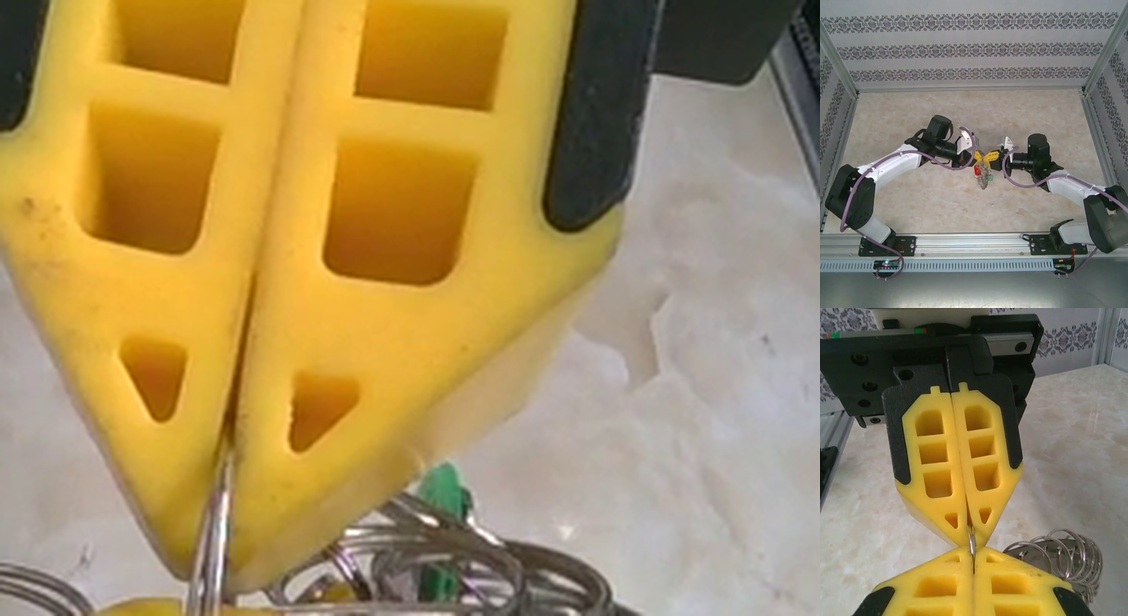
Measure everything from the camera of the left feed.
the point at x=707, y=360 z distance from camera: 34.6 centimetres
the point at x=91, y=141 camera depth: 9.0 centimetres
depth to the point at x=743, y=351: 35.1 centimetres
the point at x=100, y=107 depth from viewpoint: 8.8 centimetres
extra camera distance the point at x=110, y=577 compared to the point at x=704, y=50: 11.9 centimetres
lens-to-point at x=66, y=193 distance: 8.8 centimetres
the point at x=100, y=107 distance from the point at x=110, y=577: 19.9 centimetres
